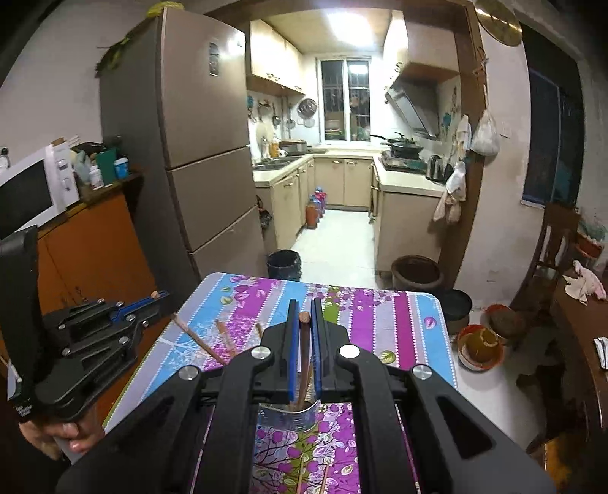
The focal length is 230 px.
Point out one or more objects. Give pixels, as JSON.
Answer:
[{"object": "chopstick", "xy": [304, 342]}]

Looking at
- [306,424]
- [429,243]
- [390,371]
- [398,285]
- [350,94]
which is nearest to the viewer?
[390,371]

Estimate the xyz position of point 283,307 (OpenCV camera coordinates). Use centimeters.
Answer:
(-6.4, 16.0, 65.0)

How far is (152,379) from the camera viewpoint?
423 mm

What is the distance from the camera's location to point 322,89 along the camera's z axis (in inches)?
111.75

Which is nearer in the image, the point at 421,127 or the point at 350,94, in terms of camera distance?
the point at 421,127

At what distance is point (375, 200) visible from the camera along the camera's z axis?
2207 mm

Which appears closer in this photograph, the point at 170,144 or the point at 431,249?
the point at 170,144

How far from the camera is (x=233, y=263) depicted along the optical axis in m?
1.182

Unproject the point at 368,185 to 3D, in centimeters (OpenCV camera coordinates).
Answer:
(81.8, -85.9, 289.8)

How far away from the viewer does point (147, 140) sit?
68.0 centimetres

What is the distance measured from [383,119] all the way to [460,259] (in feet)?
7.959

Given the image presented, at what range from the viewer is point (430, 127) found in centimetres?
164.0

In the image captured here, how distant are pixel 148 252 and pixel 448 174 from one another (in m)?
2.020

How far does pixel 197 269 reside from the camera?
925 mm

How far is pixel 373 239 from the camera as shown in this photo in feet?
8.149

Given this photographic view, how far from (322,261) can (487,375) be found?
1.696 metres

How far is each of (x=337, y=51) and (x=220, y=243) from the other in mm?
3140
